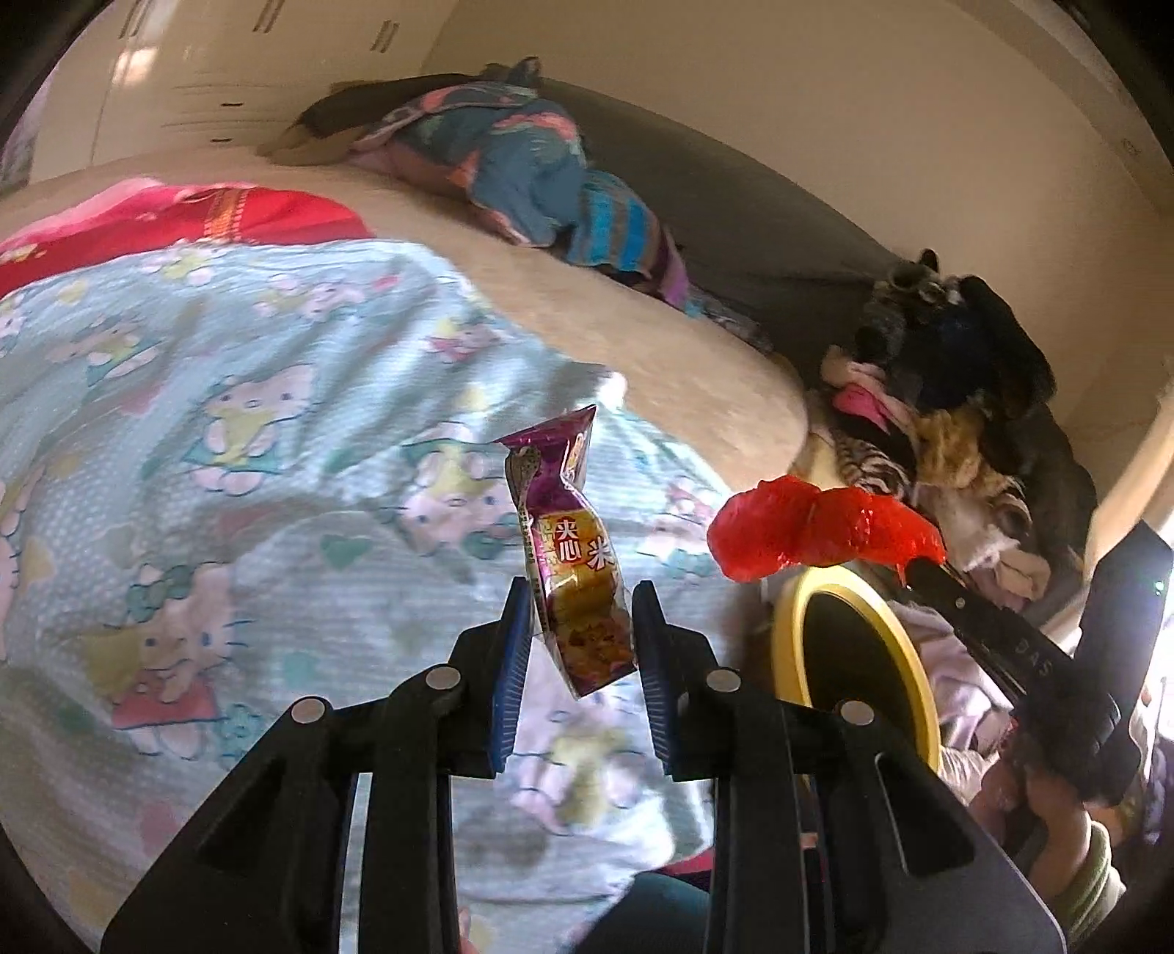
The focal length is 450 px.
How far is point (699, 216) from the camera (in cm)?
138.5
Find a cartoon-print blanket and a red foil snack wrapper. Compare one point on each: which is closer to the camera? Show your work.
Cartoon-print blanket: pixel (254, 505), depth ≈ 20.2 cm
Red foil snack wrapper: pixel (572, 568), depth ≈ 11.6 cm
Comparison: 11.6 < 20.2
Closer: red foil snack wrapper
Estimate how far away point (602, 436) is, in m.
0.38
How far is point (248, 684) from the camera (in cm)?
13.5
